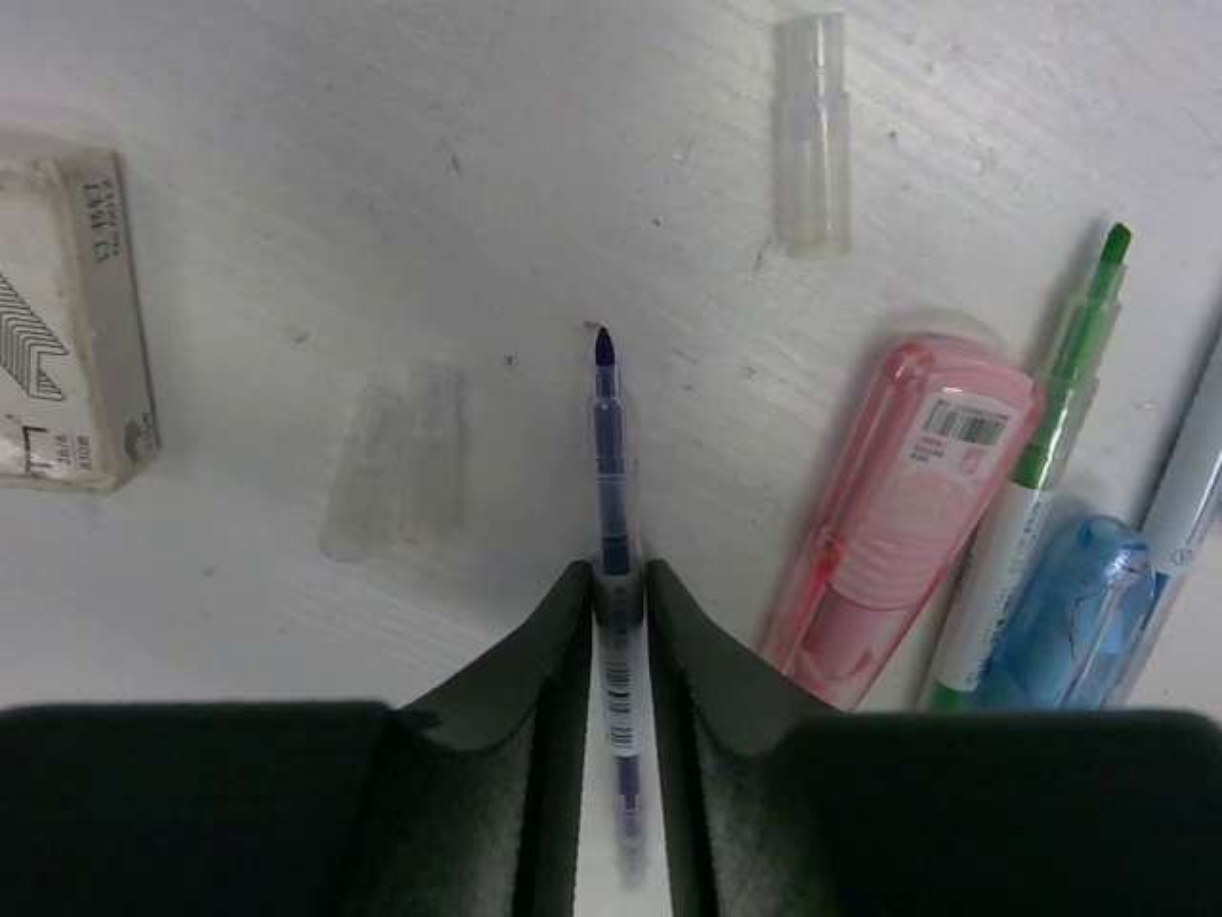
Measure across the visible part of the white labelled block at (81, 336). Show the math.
Real size ≈ 5.4 cm
Edges: (81, 144), (81, 490)
Apparent size = 490 - 144 = 346 px
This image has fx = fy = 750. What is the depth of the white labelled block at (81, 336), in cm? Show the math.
Depth = focal length * real size / apparent size = 750 * 5.4 / 346 = 11.7 cm
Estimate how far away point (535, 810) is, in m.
0.061
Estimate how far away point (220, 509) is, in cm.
14.2
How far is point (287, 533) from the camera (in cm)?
14.5
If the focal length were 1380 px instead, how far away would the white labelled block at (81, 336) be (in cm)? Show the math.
Depth = focal length * real size / apparent size = 1380 * 5.4 / 346 = 21.5 cm
